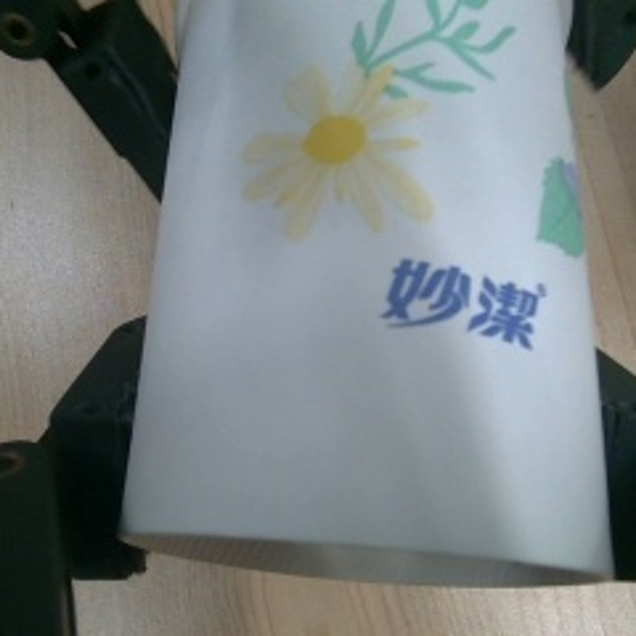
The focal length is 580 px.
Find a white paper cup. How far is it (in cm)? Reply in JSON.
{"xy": [361, 290], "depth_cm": 5.5}
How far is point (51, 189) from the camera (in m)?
0.177
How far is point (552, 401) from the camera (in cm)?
6.0
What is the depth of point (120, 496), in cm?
7.2
